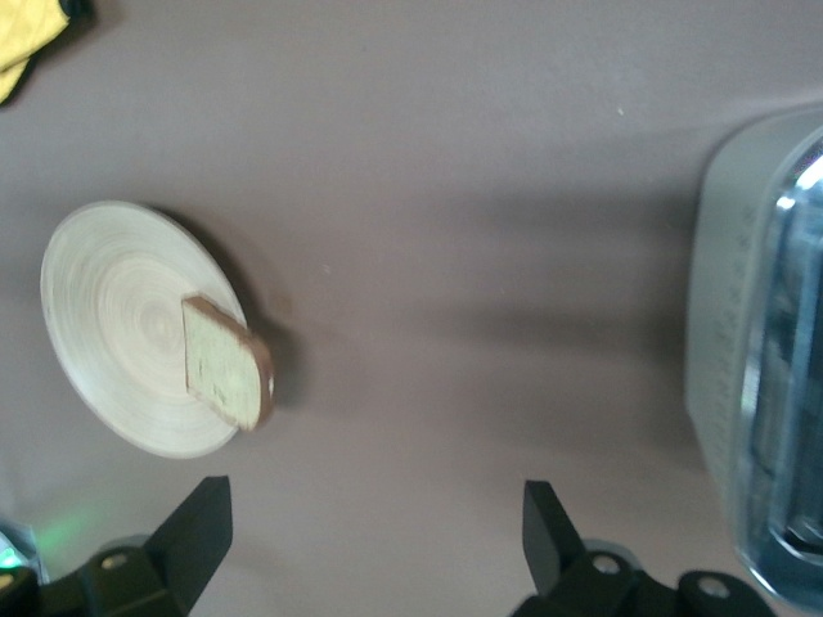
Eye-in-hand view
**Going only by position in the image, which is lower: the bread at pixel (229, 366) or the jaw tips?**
The jaw tips are lower in the image.

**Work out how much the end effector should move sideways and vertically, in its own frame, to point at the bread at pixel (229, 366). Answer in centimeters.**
In the gripper's frame, pointing the fingers straight at the bread at pixel (229, 366) calls for a shift of 17.2 cm to the left and 3.6 cm down.

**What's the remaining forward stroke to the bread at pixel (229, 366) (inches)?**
The bread at pixel (229, 366) lies ahead of the gripper tips, along the gripper axis, by 13.2 in.

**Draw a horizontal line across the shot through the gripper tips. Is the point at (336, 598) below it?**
Yes.

